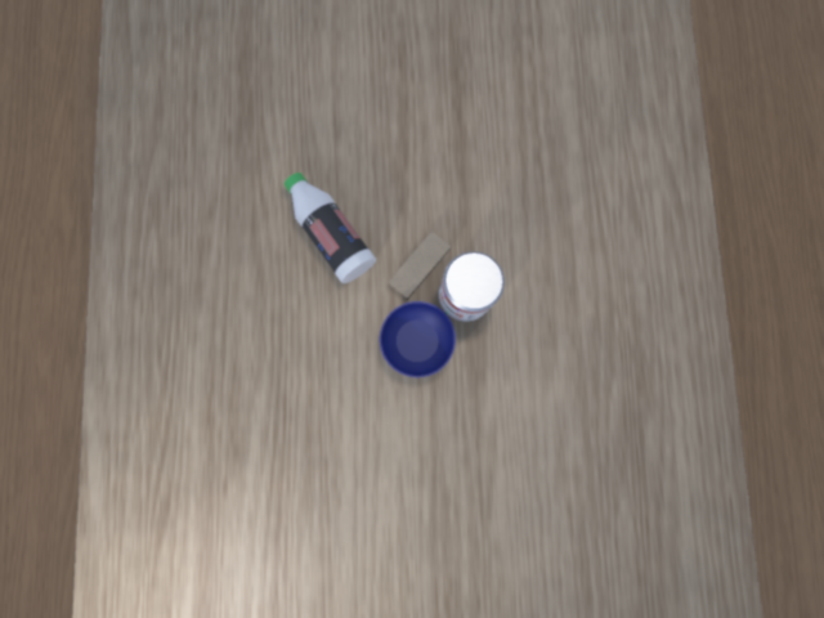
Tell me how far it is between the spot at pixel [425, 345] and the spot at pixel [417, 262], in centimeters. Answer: roughly 11.6 centimeters
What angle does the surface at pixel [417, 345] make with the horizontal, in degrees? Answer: roughly 0°
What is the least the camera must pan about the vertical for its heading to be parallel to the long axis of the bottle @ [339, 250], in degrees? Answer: roughly 37°
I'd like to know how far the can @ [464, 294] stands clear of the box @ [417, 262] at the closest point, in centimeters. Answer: roughly 2.1 centimeters
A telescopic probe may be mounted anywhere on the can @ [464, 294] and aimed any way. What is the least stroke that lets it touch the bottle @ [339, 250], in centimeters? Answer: roughly 9.5 centimeters
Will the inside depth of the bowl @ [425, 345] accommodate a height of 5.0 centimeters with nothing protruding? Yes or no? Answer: no
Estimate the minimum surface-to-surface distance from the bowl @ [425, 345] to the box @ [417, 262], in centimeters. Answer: roughly 1.1 centimeters
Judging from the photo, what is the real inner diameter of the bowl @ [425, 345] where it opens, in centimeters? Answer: roughly 9.6 centimeters
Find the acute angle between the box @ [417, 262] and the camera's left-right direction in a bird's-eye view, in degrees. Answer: roughly 50°
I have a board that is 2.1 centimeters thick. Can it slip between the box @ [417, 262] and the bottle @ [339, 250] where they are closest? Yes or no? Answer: yes
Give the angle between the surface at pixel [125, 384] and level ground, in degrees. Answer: roughly 0°
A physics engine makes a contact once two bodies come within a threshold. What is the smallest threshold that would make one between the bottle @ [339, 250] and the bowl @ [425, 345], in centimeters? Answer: roughly 7.2 centimeters
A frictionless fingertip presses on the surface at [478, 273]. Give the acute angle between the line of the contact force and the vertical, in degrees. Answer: roughly 0°
